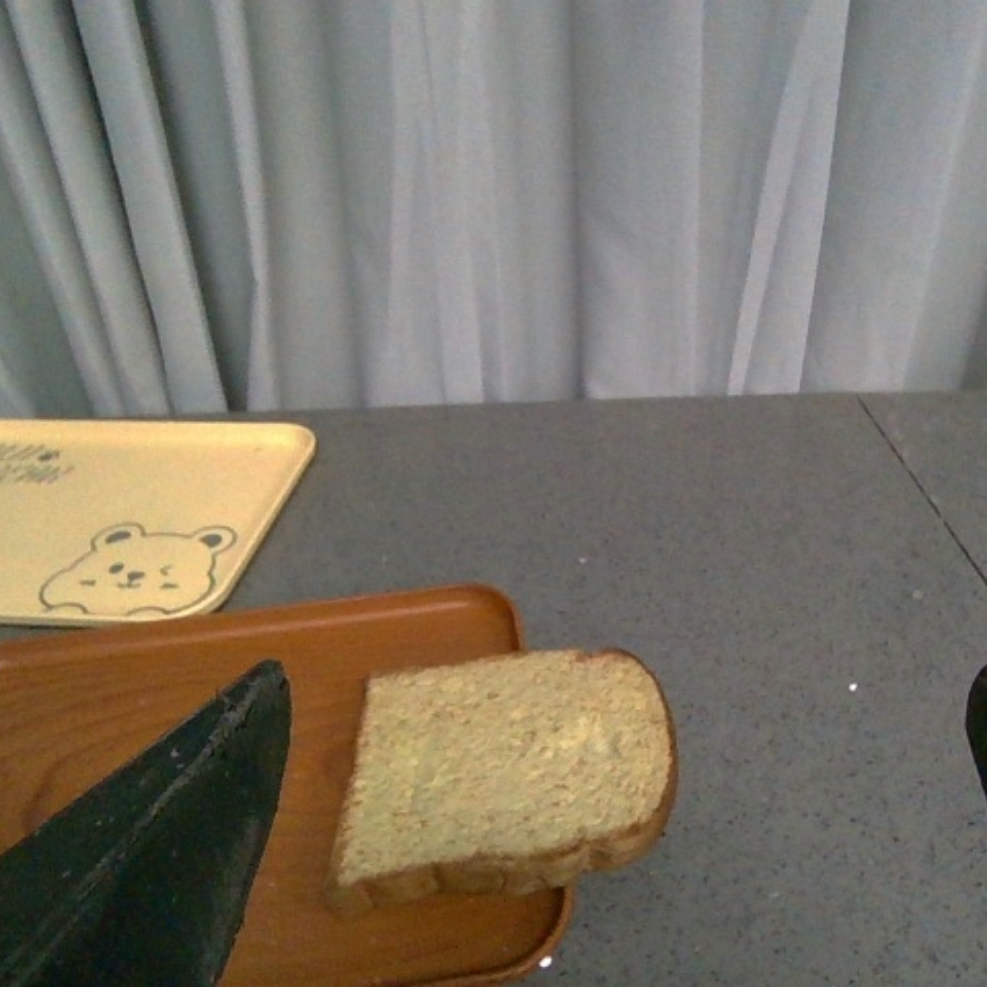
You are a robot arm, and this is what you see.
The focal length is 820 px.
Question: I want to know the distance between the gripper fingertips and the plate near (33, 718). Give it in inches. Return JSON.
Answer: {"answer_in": 16.7}

